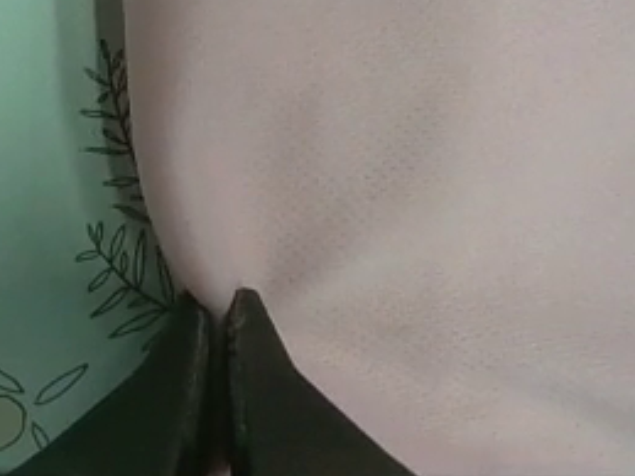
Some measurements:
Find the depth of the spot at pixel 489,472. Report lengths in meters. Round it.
Close to 0.18 m.
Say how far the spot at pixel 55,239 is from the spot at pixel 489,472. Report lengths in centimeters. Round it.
Around 9 cm, point to point.
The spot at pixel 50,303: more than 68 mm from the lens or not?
yep
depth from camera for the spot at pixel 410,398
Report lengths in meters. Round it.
About 0.16 m.
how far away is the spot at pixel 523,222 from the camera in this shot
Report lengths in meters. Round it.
Roughly 0.16 m.
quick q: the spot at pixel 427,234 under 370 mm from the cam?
yep
